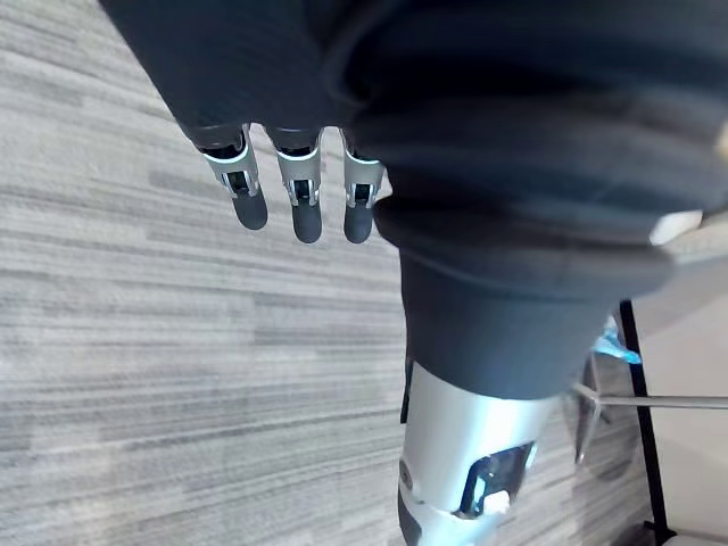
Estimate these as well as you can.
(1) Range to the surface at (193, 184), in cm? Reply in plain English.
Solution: Looks like 58.1cm.
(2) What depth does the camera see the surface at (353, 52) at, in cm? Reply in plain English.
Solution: 5.1cm from the camera.
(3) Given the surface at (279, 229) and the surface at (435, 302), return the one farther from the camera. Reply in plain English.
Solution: I think the surface at (279, 229).
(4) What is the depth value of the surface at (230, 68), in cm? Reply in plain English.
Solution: 6.4cm.
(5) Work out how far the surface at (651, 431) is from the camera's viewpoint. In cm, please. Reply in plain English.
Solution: The camera is 157.8cm from the surface at (651, 431).
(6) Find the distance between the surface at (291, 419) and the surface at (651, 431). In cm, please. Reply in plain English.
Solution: 178.6cm or so.
